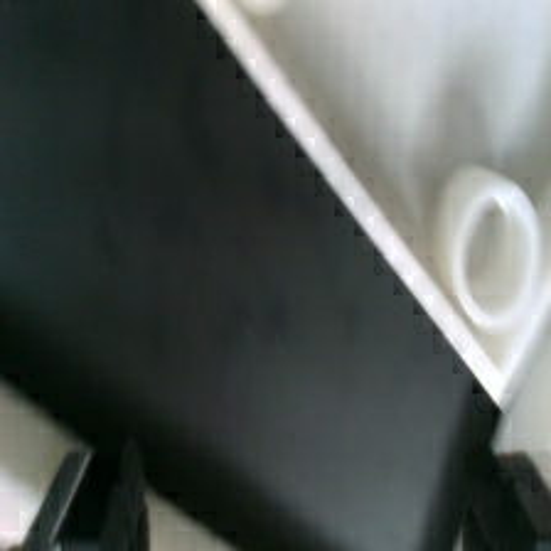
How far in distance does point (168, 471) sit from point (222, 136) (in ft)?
0.33

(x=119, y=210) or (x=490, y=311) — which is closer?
(x=490, y=311)

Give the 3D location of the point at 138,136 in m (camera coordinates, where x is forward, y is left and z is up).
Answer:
(0.178, 0.064, 0.035)

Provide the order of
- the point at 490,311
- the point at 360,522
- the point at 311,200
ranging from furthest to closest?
the point at 360,522, the point at 311,200, the point at 490,311

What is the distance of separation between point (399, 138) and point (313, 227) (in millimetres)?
44

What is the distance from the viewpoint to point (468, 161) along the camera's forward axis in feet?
0.57

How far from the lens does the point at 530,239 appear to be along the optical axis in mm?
153

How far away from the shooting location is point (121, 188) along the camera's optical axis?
0.18 metres

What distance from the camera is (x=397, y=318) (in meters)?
0.19

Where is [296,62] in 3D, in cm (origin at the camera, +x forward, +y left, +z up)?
(17.0, -0.7, 5.1)

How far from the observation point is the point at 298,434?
0.648ft

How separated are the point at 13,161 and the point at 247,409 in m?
0.13

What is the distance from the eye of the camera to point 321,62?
170mm

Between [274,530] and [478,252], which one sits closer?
[478,252]

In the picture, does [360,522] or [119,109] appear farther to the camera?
[360,522]

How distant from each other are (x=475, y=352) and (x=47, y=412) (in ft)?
0.67

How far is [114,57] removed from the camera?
0.569 ft

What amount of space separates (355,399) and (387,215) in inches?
2.13

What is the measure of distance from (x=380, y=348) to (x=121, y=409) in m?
0.13

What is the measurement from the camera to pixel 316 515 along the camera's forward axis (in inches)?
8.04

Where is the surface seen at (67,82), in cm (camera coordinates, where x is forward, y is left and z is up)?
(17.5, 9.5, 4.8)

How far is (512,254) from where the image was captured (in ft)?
0.53

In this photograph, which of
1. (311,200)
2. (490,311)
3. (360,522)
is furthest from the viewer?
(360,522)
